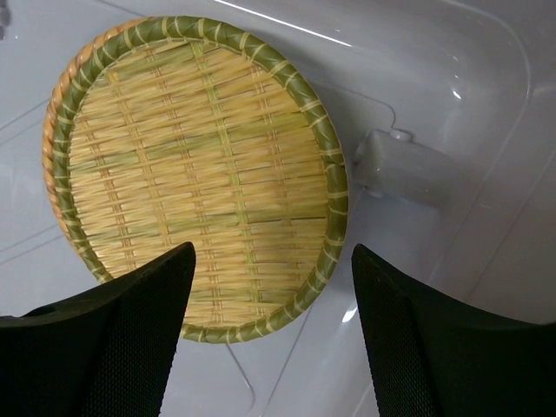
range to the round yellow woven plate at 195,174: 18.6 cm.
